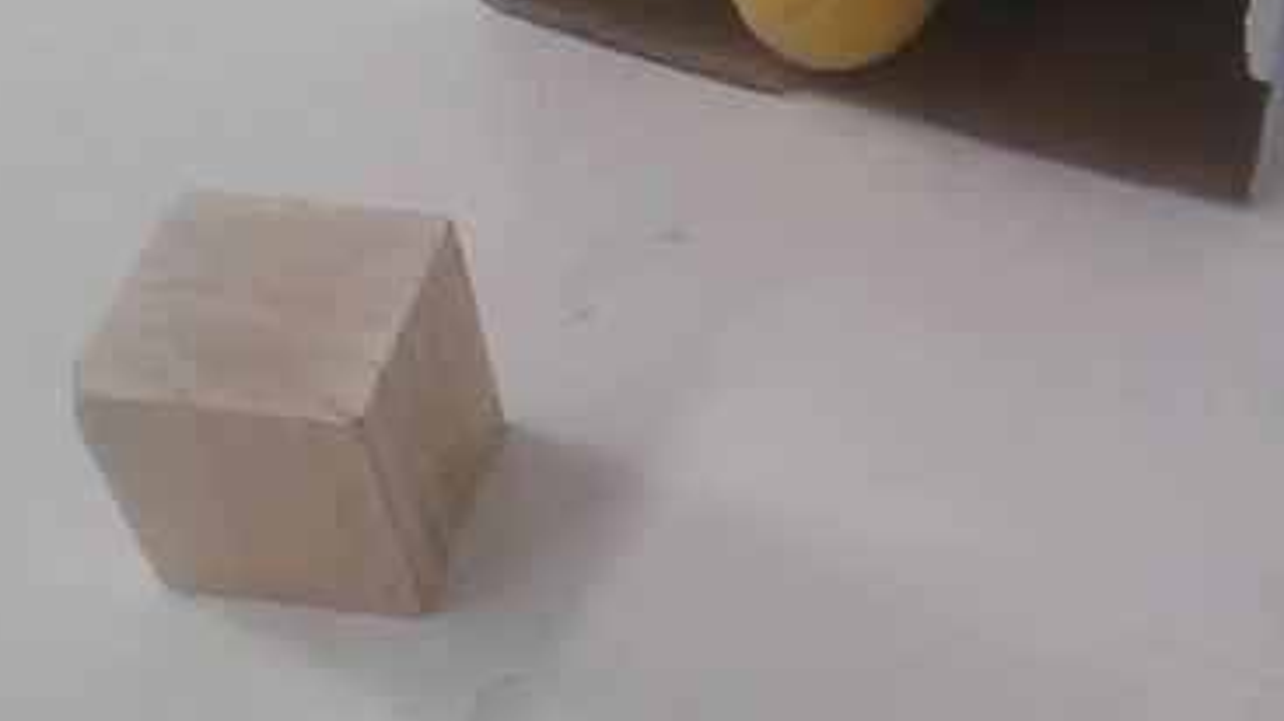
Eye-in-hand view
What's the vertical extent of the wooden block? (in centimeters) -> 6.6 cm.
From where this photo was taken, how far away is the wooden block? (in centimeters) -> 32.9 cm.
